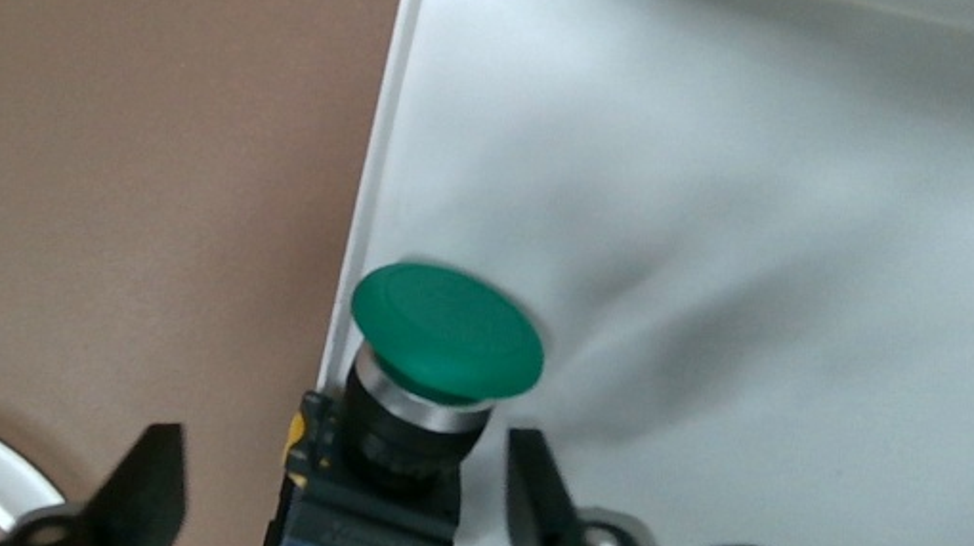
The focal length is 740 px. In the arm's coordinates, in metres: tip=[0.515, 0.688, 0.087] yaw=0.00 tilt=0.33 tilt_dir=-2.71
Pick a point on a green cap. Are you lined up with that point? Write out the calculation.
Green cap: pixel (455, 342)
Where the gripper would land: (349, 460)
Gap right in the image ≈ 0.026 m
Gap up in the image ≈ 0.036 m
Image right, in the arm's axes = (cos(yaw), sin(yaw)) = (cos(0.00), sin(0.00)) = (1.000, 0.000)
Image up, in the arm's axes = (-sin(yaw), cos(yaw)) = (0.000, 1.000)
Move = gap right * image right + gap up * image up = 0.026 * (1.000, 0.000) + 0.036 * (0.000, 1.000) = (0.026, 0.036) m
Target = tip + move = (0.515, 0.688) + (0.026, 0.036) = (0.541, 0.724) m
Length of the move = sqrt(0.026^2 + 0.036^2) = 0.044 m
Lined up (within 0.02 m)? 0.044 >= 0.02, so no
